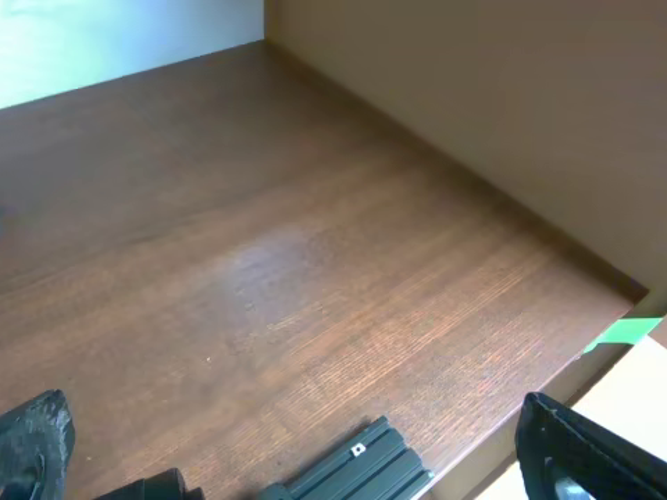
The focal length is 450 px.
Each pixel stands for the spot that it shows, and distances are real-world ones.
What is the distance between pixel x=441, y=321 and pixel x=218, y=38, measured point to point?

71.2 cm

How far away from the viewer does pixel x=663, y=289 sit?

52.4 cm

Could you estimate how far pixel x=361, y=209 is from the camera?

59.1 cm

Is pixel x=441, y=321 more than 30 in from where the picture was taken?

No

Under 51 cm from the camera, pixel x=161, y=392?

Yes

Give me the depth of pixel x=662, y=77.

45.1 cm

